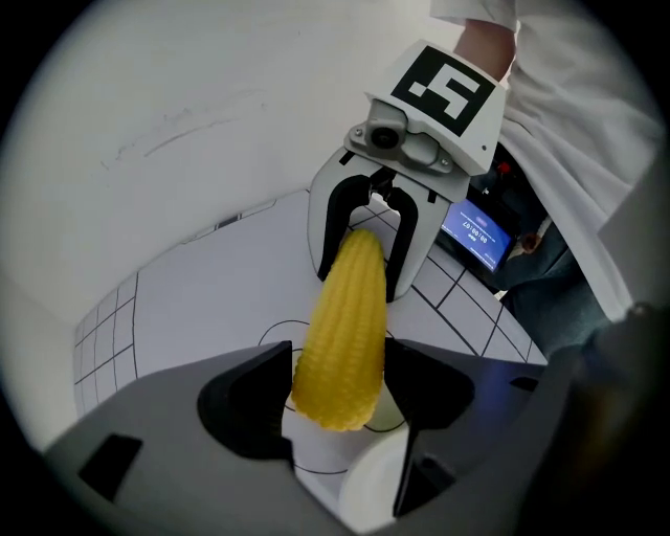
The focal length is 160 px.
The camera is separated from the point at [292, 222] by 197 mm.
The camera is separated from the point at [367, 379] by 66 mm.
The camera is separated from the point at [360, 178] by 110 mm.
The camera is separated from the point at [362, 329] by 81 mm.
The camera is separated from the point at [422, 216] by 105 mm.
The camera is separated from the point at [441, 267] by 167 mm.
